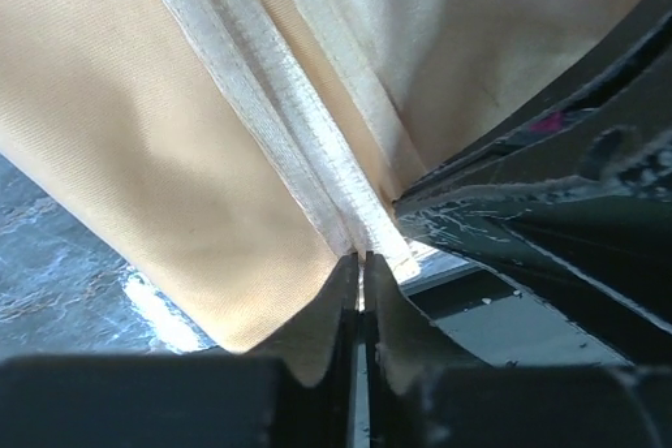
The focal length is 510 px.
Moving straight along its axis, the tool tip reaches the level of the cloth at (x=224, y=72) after 17 millimetres.
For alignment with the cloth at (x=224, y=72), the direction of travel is left.
